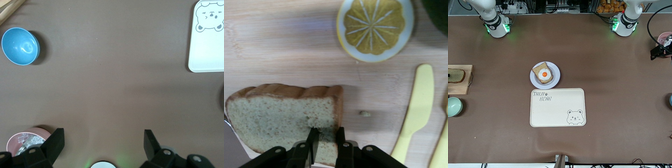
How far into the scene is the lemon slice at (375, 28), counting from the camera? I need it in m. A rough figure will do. 0.11
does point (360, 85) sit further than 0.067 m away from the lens Yep.
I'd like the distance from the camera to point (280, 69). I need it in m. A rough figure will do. 0.14
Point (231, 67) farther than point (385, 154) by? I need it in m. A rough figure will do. 0.05
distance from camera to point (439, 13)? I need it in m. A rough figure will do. 0.07
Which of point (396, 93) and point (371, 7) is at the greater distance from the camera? point (396, 93)
